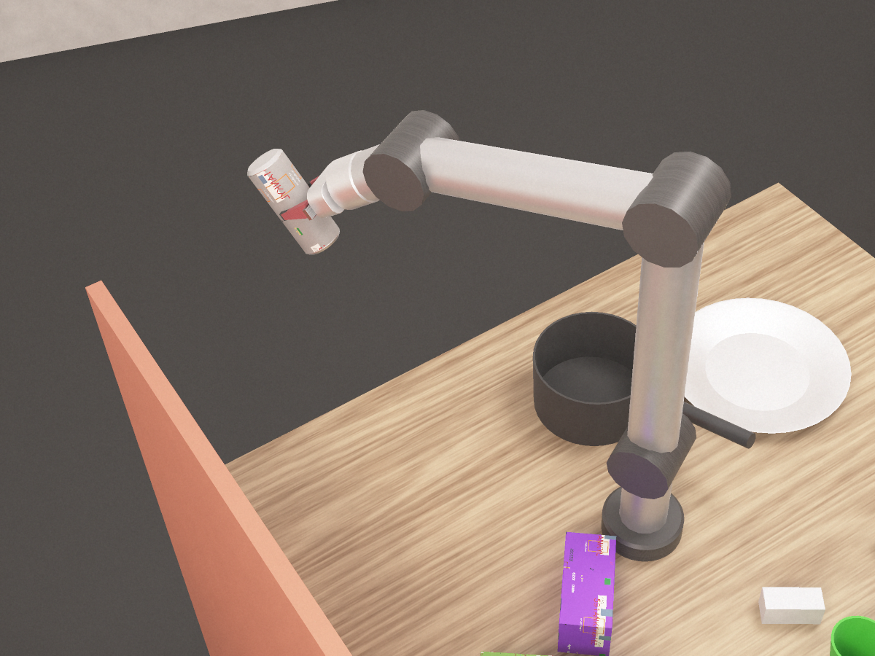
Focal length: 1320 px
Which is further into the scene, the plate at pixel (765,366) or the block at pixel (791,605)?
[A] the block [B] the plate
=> B
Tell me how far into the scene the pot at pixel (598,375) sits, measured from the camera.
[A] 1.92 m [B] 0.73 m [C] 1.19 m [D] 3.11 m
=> A
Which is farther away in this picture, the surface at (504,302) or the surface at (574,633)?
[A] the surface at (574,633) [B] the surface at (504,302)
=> B
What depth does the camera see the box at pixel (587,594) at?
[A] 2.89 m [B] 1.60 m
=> B
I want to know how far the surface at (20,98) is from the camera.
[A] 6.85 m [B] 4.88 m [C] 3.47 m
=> C
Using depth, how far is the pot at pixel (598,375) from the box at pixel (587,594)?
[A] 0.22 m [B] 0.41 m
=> B
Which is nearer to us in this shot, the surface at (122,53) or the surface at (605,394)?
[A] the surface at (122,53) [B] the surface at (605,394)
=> B
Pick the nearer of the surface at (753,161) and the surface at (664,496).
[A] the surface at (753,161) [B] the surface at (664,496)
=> B
